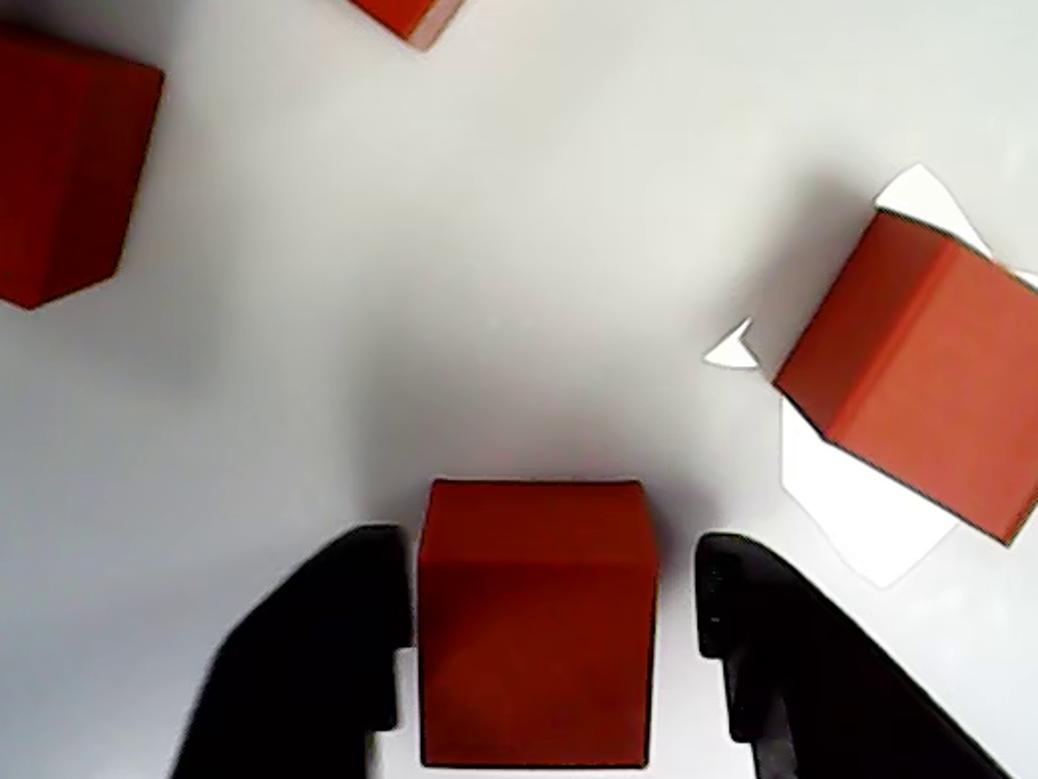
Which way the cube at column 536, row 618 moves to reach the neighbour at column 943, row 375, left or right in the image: right.
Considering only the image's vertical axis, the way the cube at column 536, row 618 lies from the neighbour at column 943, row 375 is down.
